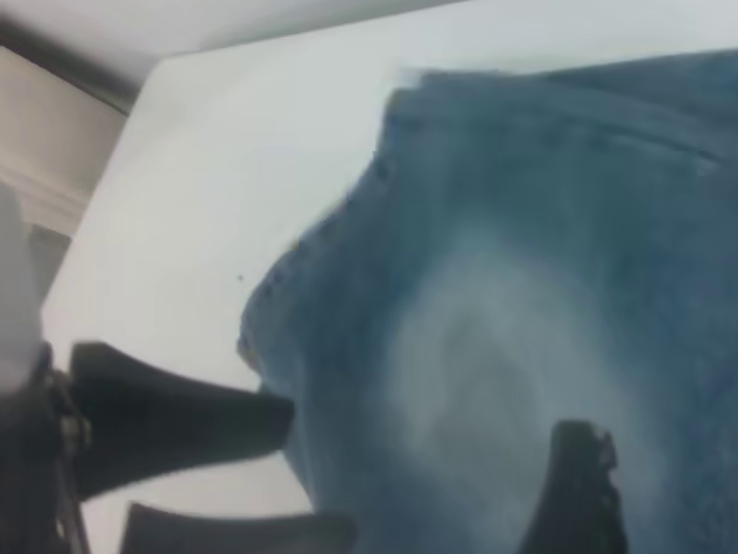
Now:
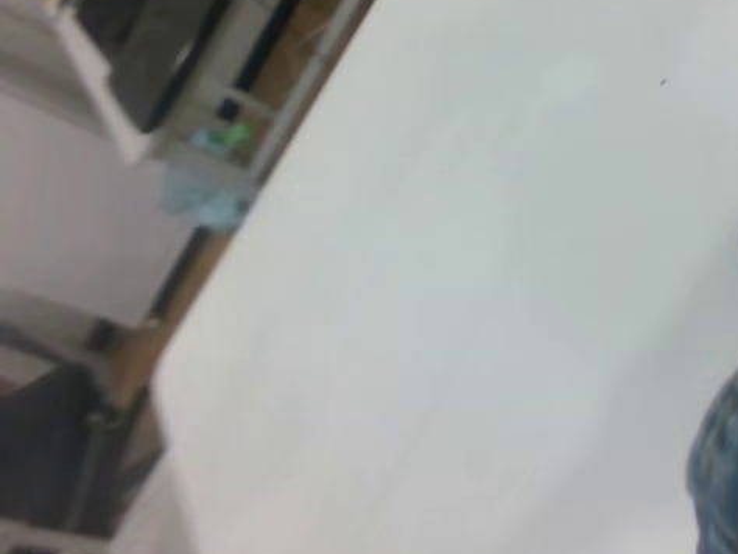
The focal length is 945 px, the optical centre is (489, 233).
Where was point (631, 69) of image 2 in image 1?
[223, 272]
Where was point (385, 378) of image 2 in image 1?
out of view
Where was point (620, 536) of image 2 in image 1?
out of view
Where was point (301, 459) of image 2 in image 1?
out of view
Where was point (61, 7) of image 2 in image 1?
out of view
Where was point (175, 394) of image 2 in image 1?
out of view
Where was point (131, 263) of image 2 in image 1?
out of view
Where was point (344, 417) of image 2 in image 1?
out of view
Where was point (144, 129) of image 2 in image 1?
out of view
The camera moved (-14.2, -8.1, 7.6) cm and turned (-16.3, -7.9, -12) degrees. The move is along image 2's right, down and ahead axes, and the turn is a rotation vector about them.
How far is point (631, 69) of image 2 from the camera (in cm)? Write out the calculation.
Match in image 1: (223, 272)
Lens distortion: small
Corrected for the turn = (223, 272) rotated by (16.3, 7.9, 12) degrees = (378, -41)
Shift in x = 378 - 631 = -253 px
Pixels from centre = 378 - 489 = -111 px
Depth = (focal length · move right - pixels from centre · move ahead) / shift = (945 · (-14.2) - (-111) · 7.6) / (-253) = (-13419 - (-843.6)) / (-253) = -12575.4 / (-253) = 49.7 cm
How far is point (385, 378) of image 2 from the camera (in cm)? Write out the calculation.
Match in image 1: out of view, so can't triangulate
Depth ≈ 56.9 cm
